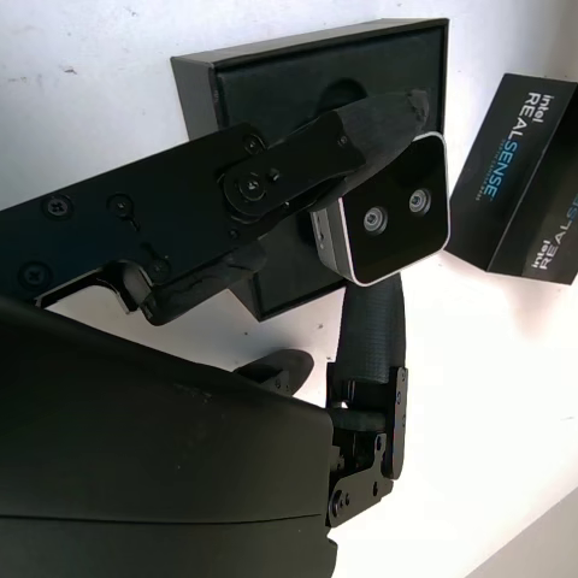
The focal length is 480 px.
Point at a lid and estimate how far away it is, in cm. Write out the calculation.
Location: (525, 181)
Edge pixels: (514, 276), (546, 78)
Span in the image = sqrt((546 - 514)**2 + (276 - 78)**2) = 201 px
Real span ~ 9.8 cm
Distance = focal length * real span / span in the image = 480 * 9.8 / 201 = 23.4 cm
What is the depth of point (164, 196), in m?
0.079
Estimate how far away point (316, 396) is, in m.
0.272
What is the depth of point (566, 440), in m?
0.534
